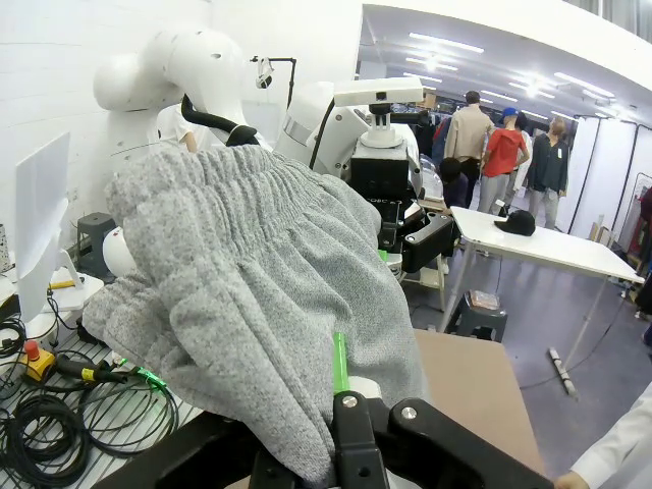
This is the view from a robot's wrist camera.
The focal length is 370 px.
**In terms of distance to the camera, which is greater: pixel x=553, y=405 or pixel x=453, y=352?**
pixel x=553, y=405

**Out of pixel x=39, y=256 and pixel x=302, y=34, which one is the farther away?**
pixel x=302, y=34

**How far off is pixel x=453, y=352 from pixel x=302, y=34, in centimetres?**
398

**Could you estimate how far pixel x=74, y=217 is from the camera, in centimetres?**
260

